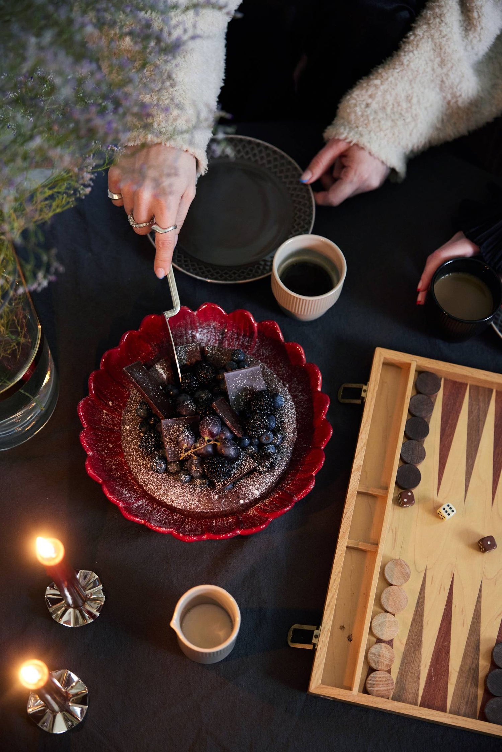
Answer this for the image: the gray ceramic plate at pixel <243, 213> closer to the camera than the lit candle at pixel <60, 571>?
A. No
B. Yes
A
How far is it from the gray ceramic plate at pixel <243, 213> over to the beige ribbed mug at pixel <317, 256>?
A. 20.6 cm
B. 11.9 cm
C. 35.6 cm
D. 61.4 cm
B
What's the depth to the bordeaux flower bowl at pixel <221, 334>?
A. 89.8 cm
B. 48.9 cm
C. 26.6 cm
A
